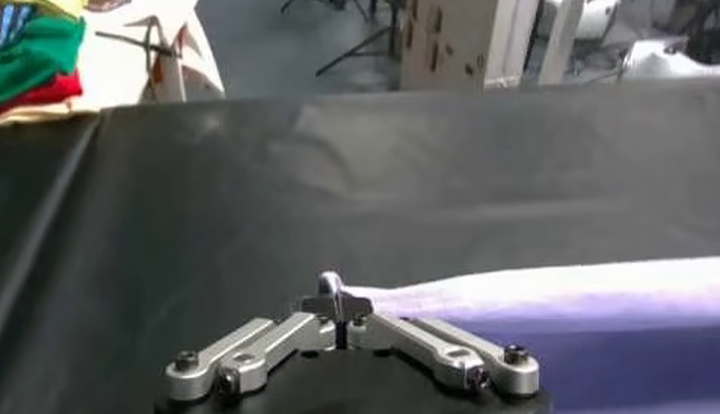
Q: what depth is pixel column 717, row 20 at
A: 203.6 centimeters.
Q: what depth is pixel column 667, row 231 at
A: 41.6 centimeters.
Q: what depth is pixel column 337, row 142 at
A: 48.6 centimeters.
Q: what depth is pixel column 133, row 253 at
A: 35.9 centimeters.
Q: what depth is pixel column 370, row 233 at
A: 39.3 centimeters.
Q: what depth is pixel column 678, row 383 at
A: 29.3 centimeters.
